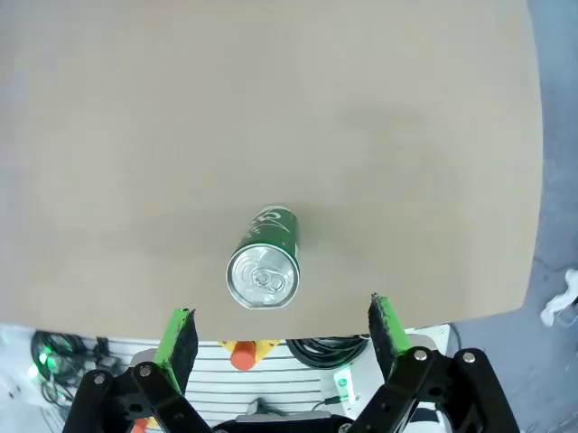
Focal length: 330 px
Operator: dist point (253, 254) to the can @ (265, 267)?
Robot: 1.2 centimeters
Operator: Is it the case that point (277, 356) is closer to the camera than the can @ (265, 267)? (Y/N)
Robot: N
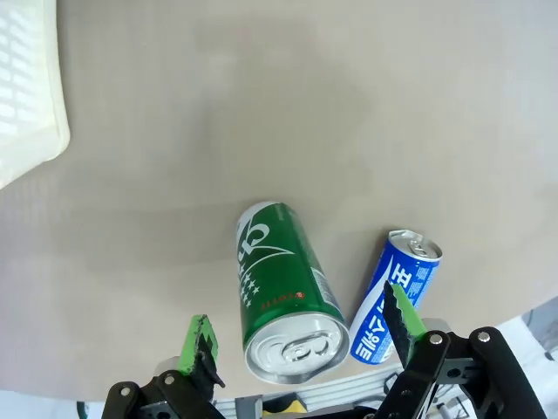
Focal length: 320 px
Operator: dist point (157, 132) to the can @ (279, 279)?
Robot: 14.2 centimeters
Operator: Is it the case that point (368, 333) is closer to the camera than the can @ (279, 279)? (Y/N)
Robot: N
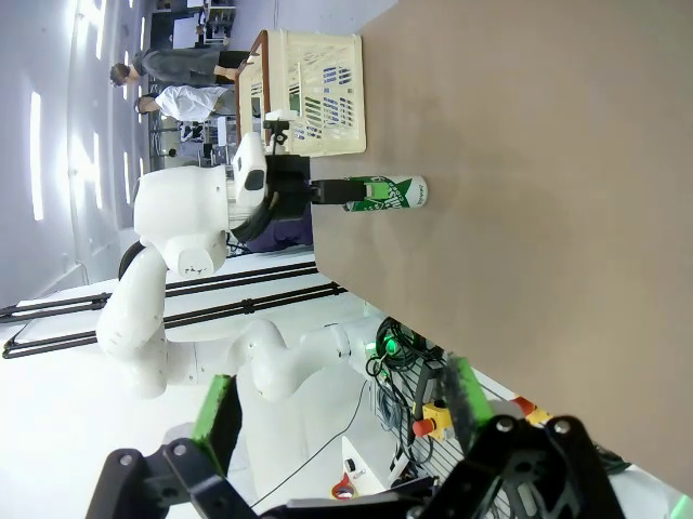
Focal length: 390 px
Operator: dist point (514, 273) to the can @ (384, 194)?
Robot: 21.5 centimeters
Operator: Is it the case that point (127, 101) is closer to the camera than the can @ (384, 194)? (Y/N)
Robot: N
